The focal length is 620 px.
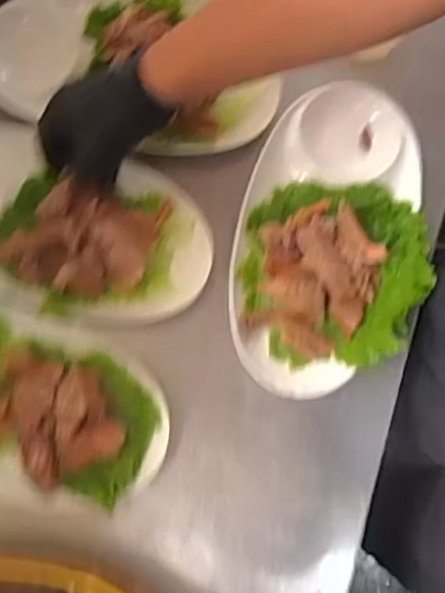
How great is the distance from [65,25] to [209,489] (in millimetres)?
490

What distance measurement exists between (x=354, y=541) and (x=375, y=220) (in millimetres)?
305

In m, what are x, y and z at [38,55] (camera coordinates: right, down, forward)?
(-0.190, -0.250, 0.619)

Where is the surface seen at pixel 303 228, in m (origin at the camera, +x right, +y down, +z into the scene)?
(0.074, -0.064, 0.590)

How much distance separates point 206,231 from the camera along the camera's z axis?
593 mm

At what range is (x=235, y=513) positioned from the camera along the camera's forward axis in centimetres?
59.3

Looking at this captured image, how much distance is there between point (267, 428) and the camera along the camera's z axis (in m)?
0.604

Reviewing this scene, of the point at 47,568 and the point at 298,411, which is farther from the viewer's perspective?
the point at 298,411

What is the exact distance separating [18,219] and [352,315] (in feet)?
1.090

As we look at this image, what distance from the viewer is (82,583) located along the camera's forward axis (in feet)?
1.616

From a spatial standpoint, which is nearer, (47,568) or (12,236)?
(47,568)

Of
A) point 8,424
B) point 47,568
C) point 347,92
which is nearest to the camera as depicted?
point 47,568

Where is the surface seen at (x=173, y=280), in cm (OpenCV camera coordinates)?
(-4.7, -1.6, 59.1)

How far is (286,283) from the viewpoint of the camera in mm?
597

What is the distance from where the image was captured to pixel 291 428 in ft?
1.985

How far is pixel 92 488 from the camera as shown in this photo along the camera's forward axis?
55.8 centimetres

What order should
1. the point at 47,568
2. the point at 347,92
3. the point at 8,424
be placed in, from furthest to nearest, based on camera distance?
the point at 347,92, the point at 8,424, the point at 47,568

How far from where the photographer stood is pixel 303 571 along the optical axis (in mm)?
594

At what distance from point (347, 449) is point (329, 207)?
0.231 meters

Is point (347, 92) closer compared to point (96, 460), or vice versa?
point (96, 460)

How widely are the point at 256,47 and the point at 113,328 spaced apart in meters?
0.282

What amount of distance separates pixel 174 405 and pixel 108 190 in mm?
216

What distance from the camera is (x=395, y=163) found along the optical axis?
2.159 feet
